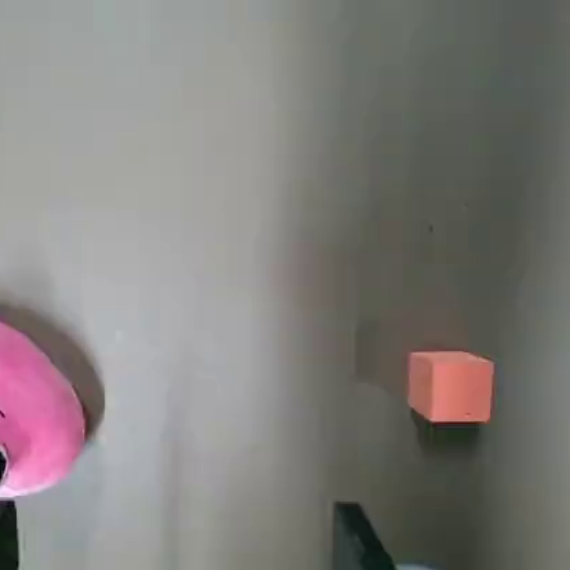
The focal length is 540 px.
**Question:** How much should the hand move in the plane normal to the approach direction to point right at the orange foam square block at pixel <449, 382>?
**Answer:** Right 24.2 cm, then down 3.9 cm.

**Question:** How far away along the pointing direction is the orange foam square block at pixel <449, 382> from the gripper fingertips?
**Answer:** 37.1 cm.

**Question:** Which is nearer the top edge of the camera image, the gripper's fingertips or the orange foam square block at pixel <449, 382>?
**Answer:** The orange foam square block at pixel <449, 382>.

